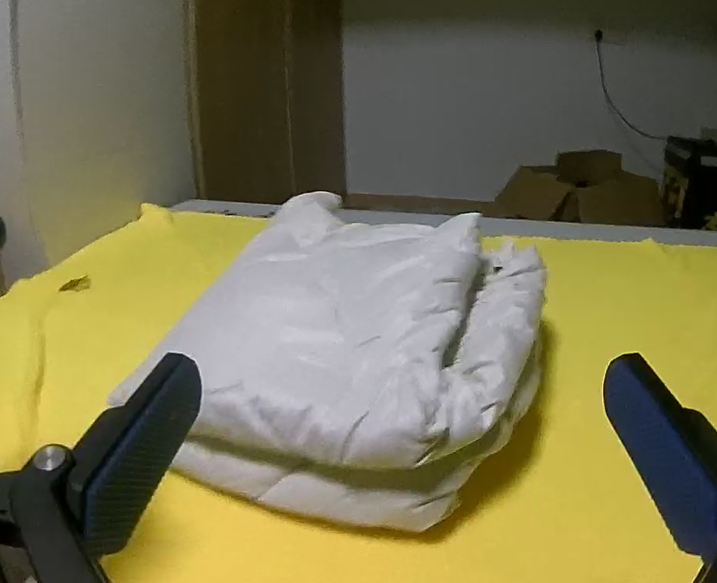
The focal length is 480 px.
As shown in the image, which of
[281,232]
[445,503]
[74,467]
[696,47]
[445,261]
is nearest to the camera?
[74,467]

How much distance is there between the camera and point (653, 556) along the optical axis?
0.266 m

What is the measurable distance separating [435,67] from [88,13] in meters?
1.455

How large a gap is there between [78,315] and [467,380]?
0.623m

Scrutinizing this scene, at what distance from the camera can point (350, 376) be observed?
328mm

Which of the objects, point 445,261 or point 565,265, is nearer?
point 445,261

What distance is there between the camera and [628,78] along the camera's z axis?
1.527 m

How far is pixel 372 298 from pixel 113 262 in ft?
2.182

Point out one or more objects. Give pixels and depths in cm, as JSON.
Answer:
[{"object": "yellow cloth", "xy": [677, 328], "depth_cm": 52.1}]

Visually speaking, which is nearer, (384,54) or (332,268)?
(332,268)

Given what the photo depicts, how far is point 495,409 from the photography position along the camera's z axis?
1.012 feet

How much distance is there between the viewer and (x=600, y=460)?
36.6cm

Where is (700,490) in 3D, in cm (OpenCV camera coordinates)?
(6.1, 4.1, 6.7)

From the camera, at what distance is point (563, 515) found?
322mm

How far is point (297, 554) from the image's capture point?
31.8 centimetres

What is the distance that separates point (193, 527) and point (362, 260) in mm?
287

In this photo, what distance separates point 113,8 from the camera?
30.76 inches

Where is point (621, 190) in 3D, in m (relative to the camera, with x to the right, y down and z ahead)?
(0.974, -0.351, 1.553)
